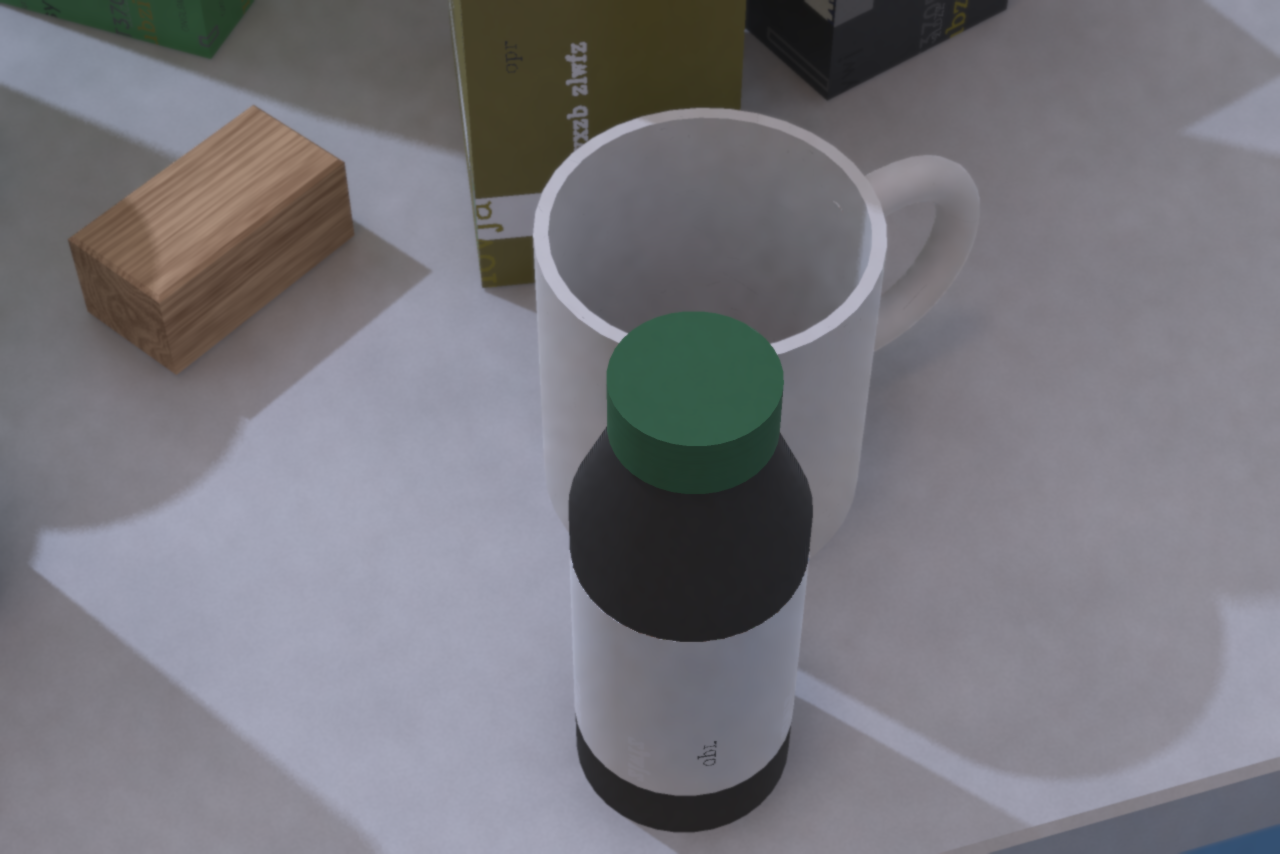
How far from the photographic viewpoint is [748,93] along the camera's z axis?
59.7cm

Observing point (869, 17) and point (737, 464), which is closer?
point (737, 464)

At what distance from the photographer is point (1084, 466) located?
51.9 cm

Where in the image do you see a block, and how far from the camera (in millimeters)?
[213,238], 525 millimeters

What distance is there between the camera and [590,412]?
18.25 inches

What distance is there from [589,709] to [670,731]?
2.1 centimetres

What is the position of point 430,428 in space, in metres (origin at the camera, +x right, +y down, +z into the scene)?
(-0.049, 0.000, 0.525)

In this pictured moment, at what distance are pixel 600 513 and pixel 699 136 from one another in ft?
0.387

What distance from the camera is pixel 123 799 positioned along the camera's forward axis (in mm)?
463

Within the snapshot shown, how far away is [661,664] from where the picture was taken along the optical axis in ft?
1.351

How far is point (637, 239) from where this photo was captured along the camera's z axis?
504 mm

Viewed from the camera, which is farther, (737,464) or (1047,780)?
(1047,780)

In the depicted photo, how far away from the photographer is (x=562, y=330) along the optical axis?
45.3 centimetres

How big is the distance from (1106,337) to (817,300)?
0.082m

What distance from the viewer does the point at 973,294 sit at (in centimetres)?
55.2

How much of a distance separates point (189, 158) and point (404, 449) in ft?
0.296

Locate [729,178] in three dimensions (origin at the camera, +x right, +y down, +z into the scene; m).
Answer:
(0.019, -0.054, 0.494)

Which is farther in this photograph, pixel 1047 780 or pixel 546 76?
pixel 546 76
